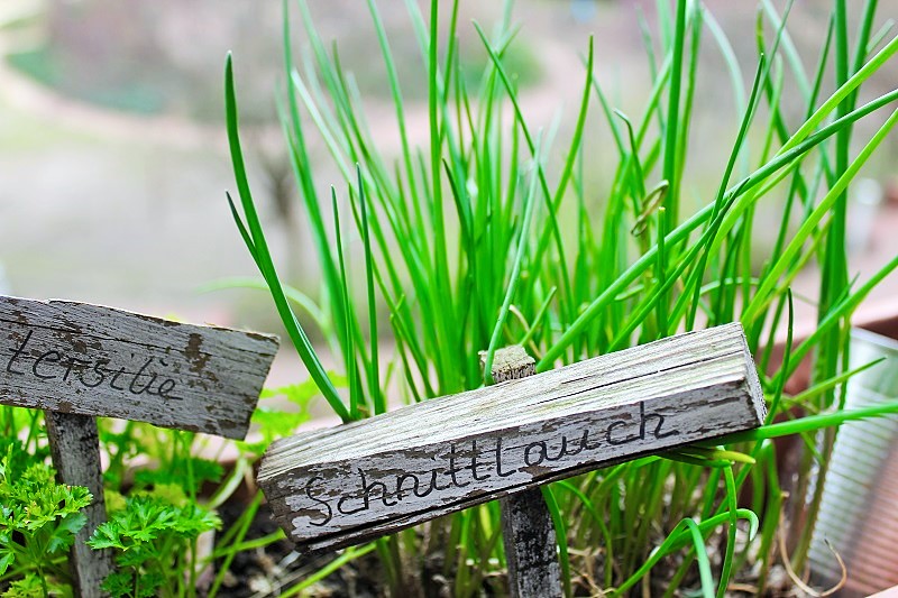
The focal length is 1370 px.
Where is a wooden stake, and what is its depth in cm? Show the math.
Position in the image: (82, 474)
Endpoints: (71, 415), (98, 597)
Size in the image = √((98 - 71)² + (597 - 415)²) = 184 px
Actual size ≈ 4.8 cm
Distance = focal length · actual size / size in the image = 1370 · 4.8 / 184 = 35.7 cm
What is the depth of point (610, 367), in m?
0.328
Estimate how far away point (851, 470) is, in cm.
44.7
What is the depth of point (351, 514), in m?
0.330
